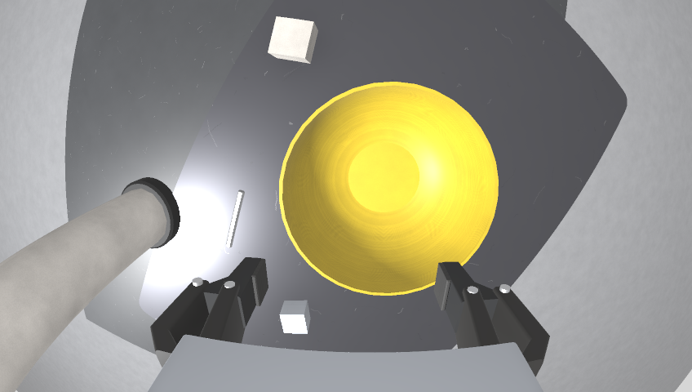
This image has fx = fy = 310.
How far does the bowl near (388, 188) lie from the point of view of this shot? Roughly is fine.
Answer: 0.33 m from the camera.
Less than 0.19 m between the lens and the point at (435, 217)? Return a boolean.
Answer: false
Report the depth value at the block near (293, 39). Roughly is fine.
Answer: The block near (293, 39) sits about 0.26 m away.
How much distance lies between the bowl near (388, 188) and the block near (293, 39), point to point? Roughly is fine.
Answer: Around 0.18 m, point to point.
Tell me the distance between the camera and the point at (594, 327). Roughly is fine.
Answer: The camera is 1.22 m from the point at (594, 327).
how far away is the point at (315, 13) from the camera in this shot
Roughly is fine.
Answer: 0.28 m.
